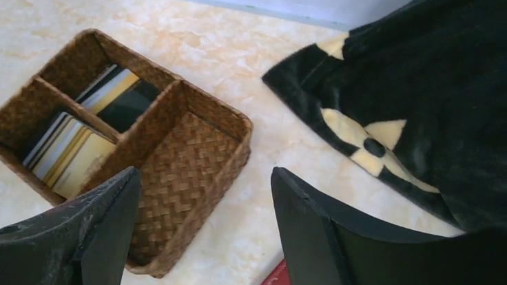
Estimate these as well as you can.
Starting at the wicker basket at <183, 143> in the picture, would you move down or up to reach the red cover at <278, 281>? Answer: down
In which horizontal direction in the image should the gripper be moved to line up with the red cover at <278, 281>? Answer: right
What horizontal direction, left or right, takes the wicker basket at <183, 143> to the red cover at <278, 281> in this picture? Answer: right
